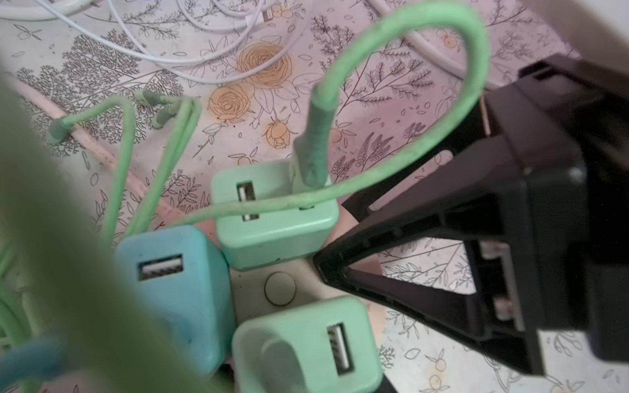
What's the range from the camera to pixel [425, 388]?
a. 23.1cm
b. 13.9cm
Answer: b
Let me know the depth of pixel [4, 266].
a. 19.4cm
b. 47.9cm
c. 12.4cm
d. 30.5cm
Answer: c
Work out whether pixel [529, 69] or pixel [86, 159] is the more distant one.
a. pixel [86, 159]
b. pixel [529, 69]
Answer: a
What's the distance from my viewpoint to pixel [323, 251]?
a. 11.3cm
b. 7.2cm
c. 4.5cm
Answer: a
